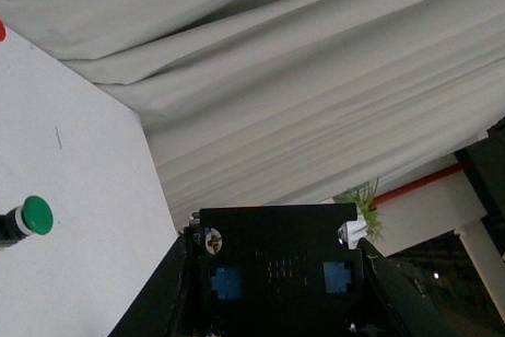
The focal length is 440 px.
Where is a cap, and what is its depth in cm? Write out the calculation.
Pixel: (37, 215)
Endpoints: (34, 196), (39, 233)
Apparent size = sqrt((39 - 34)**2 + (233 - 196)**2) = 37 px
Real size ~ 3.5 cm
Distance from the camera = focal length * real size / apparent size = 440 * 3.5 / 37 = 41.6 cm
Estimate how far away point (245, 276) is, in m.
0.085
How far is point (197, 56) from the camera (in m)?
0.834
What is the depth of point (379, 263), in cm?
8.6
